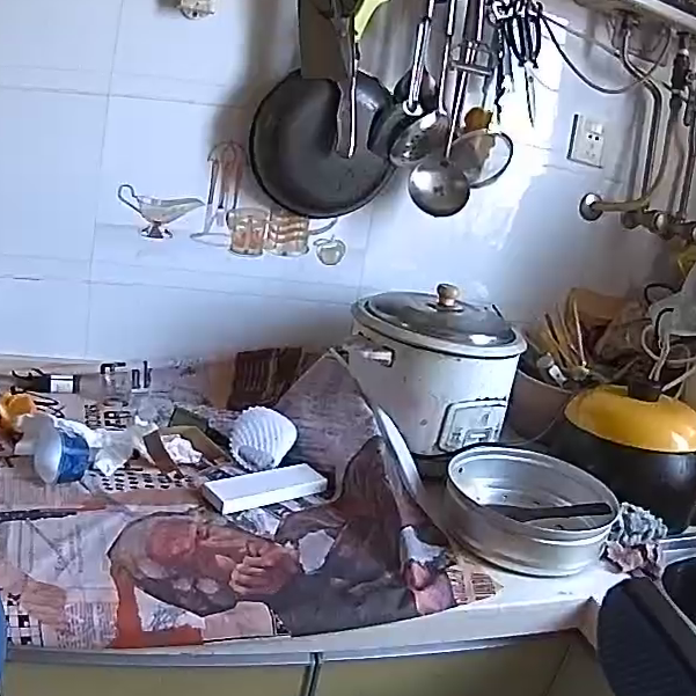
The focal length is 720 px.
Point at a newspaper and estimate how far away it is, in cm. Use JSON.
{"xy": [123, 558], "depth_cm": 69.1}
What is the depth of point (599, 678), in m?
0.730
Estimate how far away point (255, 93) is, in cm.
99.2
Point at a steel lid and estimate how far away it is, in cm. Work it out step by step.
Pixel: (445, 323)
Endpoints: (365, 298), (523, 335)
Apparent size = sqrt((523 - 365)^2 + (335 - 298)^2) = 162 px
Physical size: about 22.5 cm
Depth = focal length * physical size / apparent size = 720 * 22.5 / 162 = 100.0 cm
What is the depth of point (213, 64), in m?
0.962
